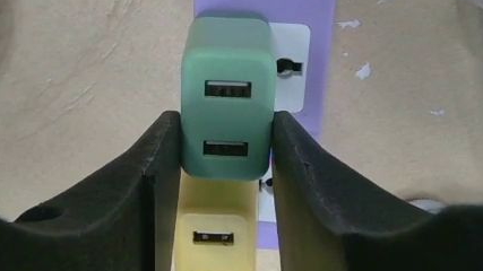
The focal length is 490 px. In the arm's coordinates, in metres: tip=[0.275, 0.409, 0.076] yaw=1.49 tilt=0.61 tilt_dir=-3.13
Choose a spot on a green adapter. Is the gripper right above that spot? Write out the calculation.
Green adapter: pixel (227, 72)
Going straight down, the gripper lands at: (226, 120)
Gap right in the picture ≈ 0.001 m
Gap up in the picture ≈ 0.019 m
Picture right, in the arm's axes = (cos(yaw), sin(yaw)) = (cos(1.49), sin(1.49)) = (0.081, 0.997)
Picture up, in the arm's axes = (-sin(yaw), cos(yaw)) = (-0.997, 0.081)
Move = gap right · picture right + gap up · picture up = 0.001 · (0.081, 0.997) + 0.019 · (-0.997, 0.081) = (-0.019, 0.003) m
Goal = tip + move = (0.275, 0.409) + (-0.019, 0.003) = (0.256, 0.412) m
Distance to move = √((-0.019)² + 0.003²) = 0.019 m
Lined up (within 0.02 m)? 0.019 < 0.02, so yes
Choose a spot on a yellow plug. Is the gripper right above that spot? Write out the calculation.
Yellow plug: pixel (214, 245)
Going straight down, the gripper lands at: (226, 120)
Gap right in the picture ≈ -0.003 m
Gap up in the picture ≈ -0.036 m
Picture right, in the arm's axes = (cos(yaw), sin(yaw)) = (cos(1.49), sin(1.49)) = (0.081, 0.997)
Picture up, in the arm's axes = (-sin(yaw), cos(yaw)) = (-0.997, 0.081)
Move = gap right · picture right + gap up · picture up = -0.003 · (0.081, 0.997) + (-0.036) · (-0.997, 0.081) = (0.036, -0.006) m
Goal = tip + move = (0.275, 0.409) + (0.036, -0.006) = (0.311, 0.403) m
Distance to move = √(0.036² + (-0.006)²) = 0.036 m
Lined up (within 0.02 m)? 0.036 ≥ 0.02, so no
